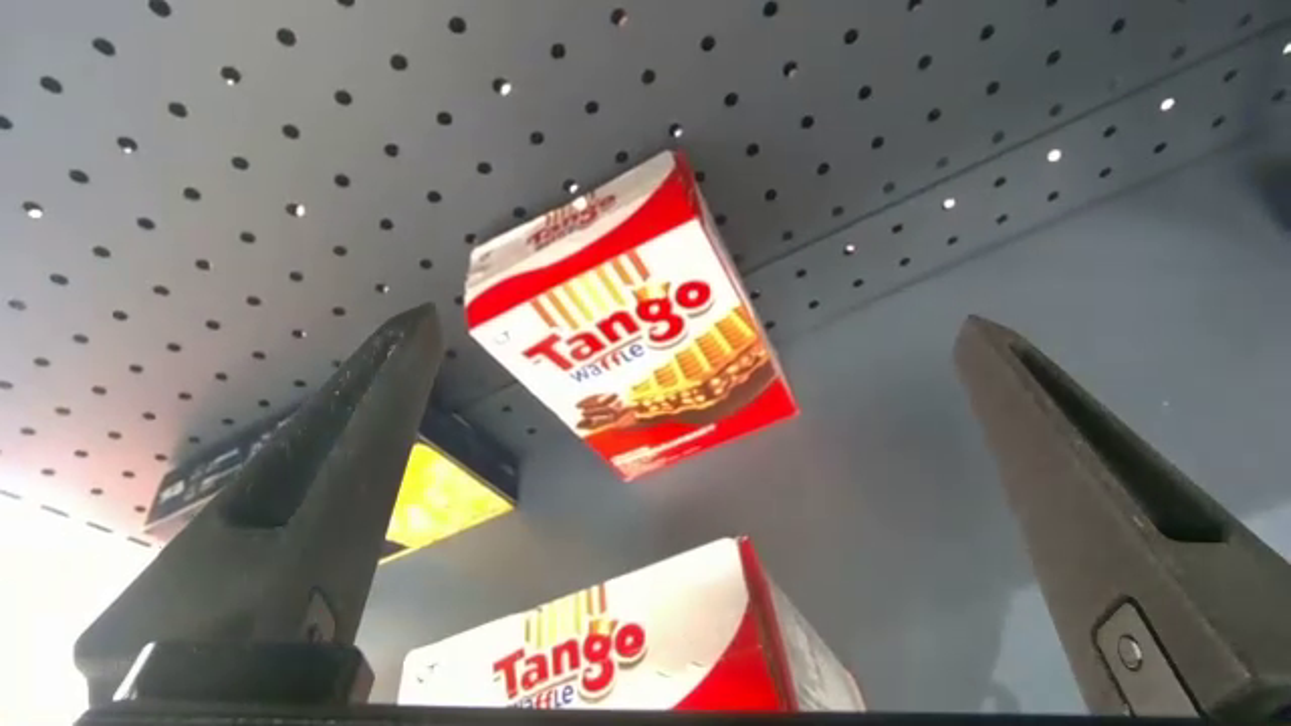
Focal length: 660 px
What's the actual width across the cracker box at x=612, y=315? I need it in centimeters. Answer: The cracker box at x=612, y=315: about 9.9 cm.
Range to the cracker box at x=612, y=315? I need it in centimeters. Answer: Close to 26.1 cm.
